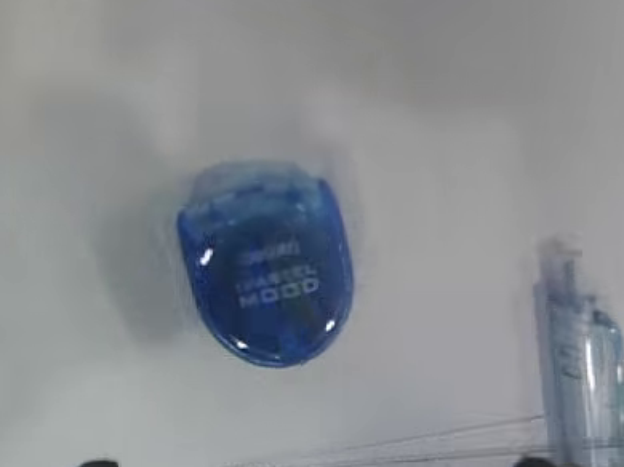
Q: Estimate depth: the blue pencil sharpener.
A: Close to 16.7 centimeters.
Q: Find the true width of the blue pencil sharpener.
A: My estimate is 3.5 centimeters.
